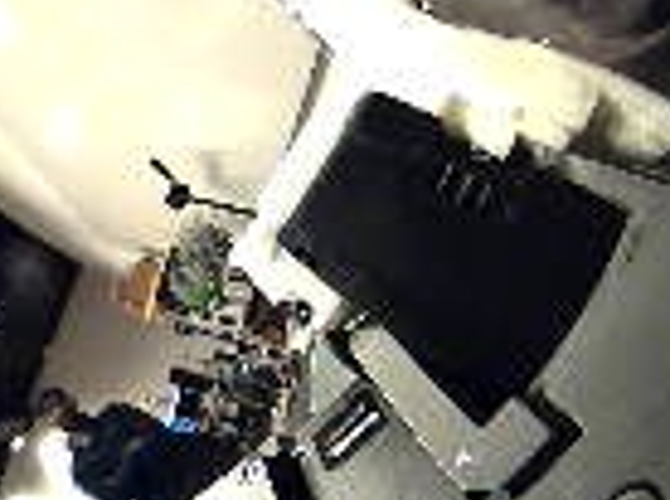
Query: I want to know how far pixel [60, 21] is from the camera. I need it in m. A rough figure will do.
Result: 0.57 metres.
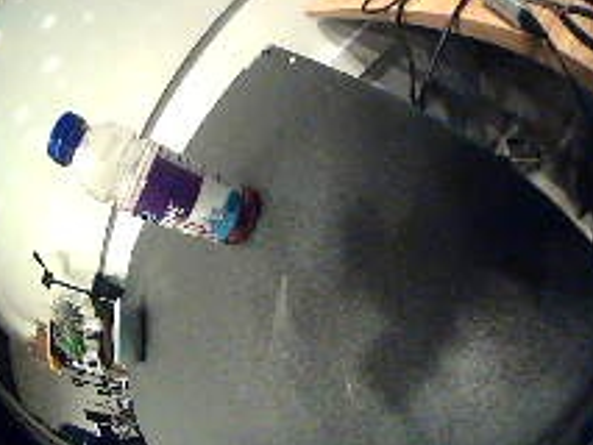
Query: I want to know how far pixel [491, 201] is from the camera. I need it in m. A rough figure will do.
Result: 0.08 metres.
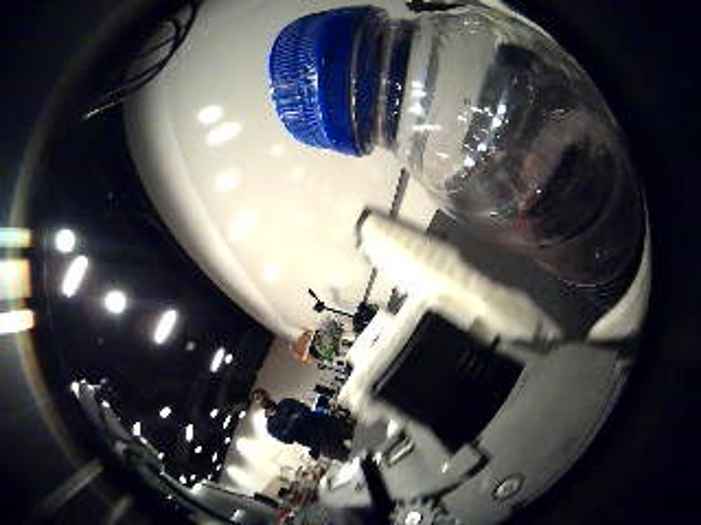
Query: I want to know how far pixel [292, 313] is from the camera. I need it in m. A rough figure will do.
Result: 2.27 metres.
